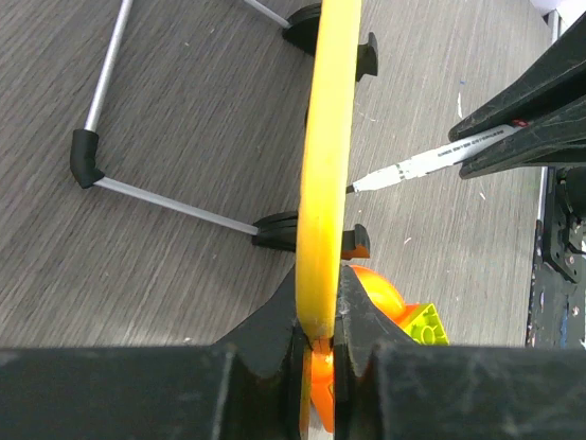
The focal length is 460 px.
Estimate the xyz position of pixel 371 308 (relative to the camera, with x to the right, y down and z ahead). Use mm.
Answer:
(18, 20, 102)

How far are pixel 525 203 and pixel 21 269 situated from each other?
0.45 metres

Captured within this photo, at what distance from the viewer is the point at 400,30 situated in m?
0.40

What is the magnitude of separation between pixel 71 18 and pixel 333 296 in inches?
8.78

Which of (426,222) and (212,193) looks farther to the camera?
(426,222)

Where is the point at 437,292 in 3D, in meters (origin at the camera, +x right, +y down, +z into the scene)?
(0.113, 0.056, 0.350)

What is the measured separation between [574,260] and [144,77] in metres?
0.48

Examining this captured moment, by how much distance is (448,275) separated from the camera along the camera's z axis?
1.195ft

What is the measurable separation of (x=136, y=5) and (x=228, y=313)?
0.567ft

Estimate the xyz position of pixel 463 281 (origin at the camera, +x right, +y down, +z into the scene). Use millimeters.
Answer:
(143, 52, 374)

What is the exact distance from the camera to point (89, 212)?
21.7cm

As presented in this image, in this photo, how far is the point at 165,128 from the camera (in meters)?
0.25

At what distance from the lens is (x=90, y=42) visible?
0.23 meters

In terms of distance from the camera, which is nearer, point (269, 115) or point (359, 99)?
point (269, 115)

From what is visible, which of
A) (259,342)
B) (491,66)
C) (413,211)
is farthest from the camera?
(491,66)

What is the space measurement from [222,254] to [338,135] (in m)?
0.19

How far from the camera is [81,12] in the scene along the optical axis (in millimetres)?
235

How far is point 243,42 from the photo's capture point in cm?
29.1

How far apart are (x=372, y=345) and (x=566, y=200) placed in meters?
0.51

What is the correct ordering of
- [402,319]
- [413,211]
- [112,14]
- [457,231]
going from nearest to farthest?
[112,14] < [402,319] < [413,211] < [457,231]

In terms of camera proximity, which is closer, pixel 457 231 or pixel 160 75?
pixel 160 75

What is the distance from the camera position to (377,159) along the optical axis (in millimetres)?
342

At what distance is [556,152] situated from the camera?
19.4 cm
